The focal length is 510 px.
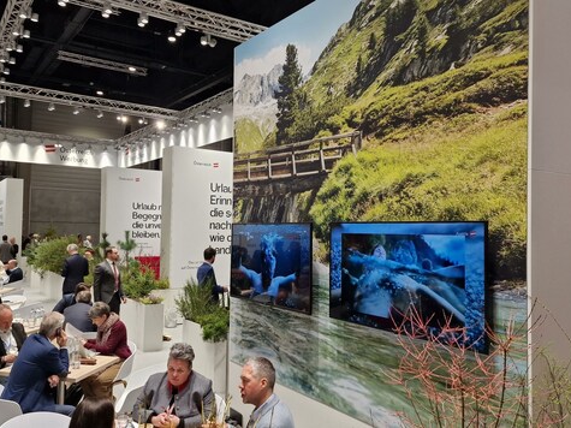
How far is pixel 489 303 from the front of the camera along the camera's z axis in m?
2.82

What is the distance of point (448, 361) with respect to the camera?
119 inches

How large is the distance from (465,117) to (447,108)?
0.47 feet

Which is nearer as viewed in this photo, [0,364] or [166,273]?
[0,364]

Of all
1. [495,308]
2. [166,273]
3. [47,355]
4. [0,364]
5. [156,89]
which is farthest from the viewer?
[156,89]

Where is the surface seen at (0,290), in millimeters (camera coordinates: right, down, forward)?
(-4716, 1265, 8191)

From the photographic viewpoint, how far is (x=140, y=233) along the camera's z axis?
12299 mm

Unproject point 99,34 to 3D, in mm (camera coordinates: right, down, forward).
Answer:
(-3944, -3804, 10593)

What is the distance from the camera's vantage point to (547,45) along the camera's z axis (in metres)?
2.81

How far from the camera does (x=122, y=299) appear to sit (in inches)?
308

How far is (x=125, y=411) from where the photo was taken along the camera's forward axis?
3670 mm

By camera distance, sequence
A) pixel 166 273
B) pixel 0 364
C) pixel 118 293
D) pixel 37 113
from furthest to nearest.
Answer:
pixel 37 113, pixel 166 273, pixel 118 293, pixel 0 364

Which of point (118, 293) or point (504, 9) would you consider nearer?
point (504, 9)

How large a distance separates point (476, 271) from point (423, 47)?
4.77 feet

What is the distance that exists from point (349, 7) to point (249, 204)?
200 centimetres

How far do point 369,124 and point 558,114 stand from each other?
1195 mm

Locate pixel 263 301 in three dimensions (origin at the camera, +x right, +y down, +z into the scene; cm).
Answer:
(-20, 78, 457)

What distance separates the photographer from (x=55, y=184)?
20954 mm

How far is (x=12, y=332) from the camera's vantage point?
472 cm

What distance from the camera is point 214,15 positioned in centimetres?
853

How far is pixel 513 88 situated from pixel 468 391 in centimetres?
191

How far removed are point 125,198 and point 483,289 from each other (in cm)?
1090
